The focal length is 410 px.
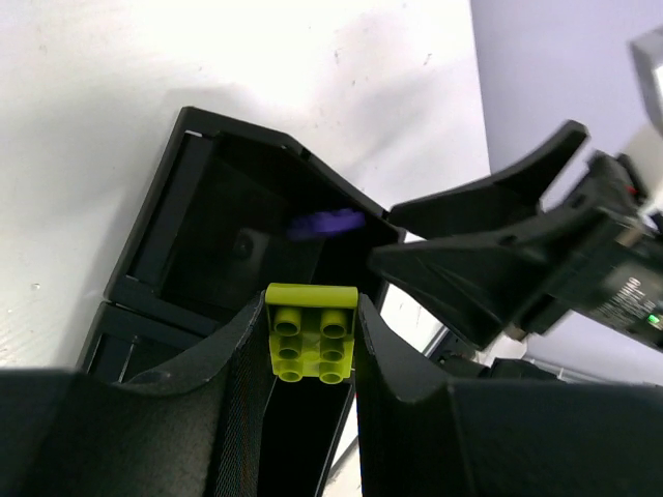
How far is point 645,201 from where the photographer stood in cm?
17.4

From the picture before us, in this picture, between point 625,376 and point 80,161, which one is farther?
point 625,376

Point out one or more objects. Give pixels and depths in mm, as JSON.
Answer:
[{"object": "yellow-green lego", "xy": [312, 331], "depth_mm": 105}]

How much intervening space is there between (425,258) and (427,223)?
6.3 cm

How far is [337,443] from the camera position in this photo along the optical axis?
1.22 inches

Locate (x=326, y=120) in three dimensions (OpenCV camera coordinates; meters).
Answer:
(-0.003, -0.114, 0.353)

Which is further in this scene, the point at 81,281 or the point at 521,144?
the point at 521,144

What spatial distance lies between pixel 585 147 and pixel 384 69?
322mm

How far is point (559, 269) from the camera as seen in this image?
0.18 meters

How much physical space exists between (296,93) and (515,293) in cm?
22.7

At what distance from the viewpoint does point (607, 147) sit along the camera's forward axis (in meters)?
0.52

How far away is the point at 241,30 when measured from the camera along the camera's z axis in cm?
28.3

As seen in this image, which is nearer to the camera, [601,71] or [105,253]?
[105,253]

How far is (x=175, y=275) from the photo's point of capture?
27.2 centimetres

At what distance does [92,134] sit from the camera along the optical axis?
0.23 m

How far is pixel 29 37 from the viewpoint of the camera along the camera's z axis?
201mm

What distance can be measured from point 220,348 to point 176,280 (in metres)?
0.20

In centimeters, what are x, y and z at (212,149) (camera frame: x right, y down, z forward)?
(-6.8, -5.9, 23.4)
